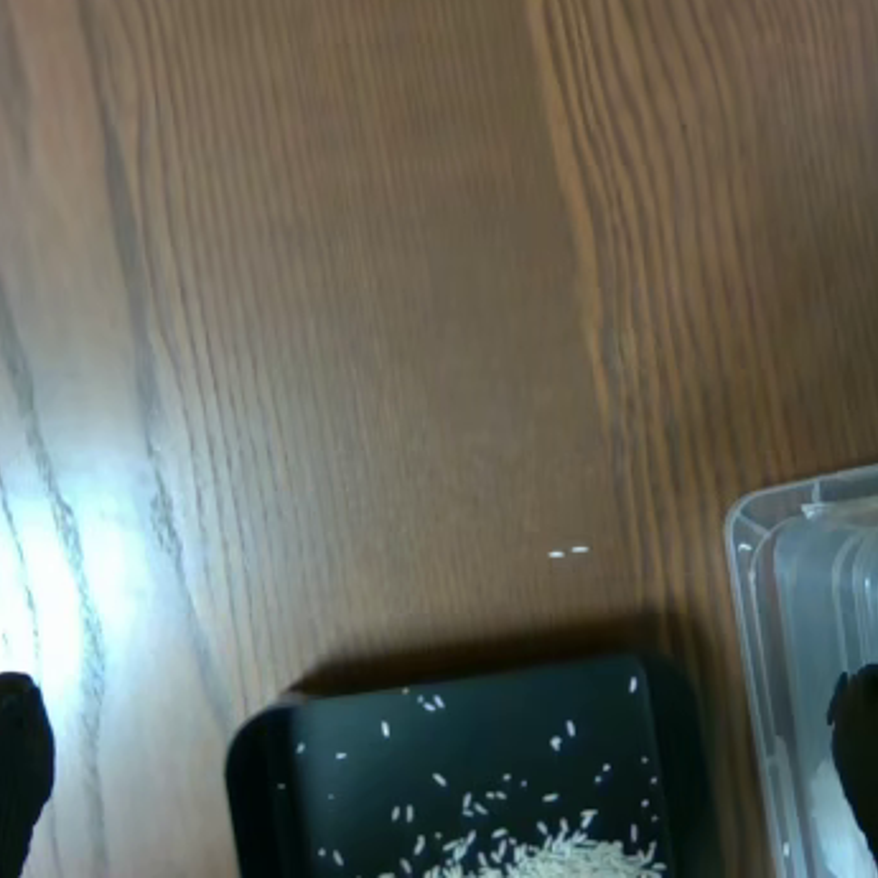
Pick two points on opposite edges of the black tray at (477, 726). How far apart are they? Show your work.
Physical size ≈ 20.7 cm
Edges: (227, 766), (703, 766)
Apparent size = 703 - 227 = 476 px
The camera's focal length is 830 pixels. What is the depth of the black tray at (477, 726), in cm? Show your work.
Distance = focal length * physical size / apparent size = 830 * 20.7 / 476 = 36.1 cm
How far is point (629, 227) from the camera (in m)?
0.368
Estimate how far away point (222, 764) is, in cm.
35.7
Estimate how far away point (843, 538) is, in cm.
32.4
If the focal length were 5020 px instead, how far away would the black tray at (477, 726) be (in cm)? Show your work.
Distance = focal length * physical size / apparent size = 5020 * 20.7 / 476 = 218.3 cm
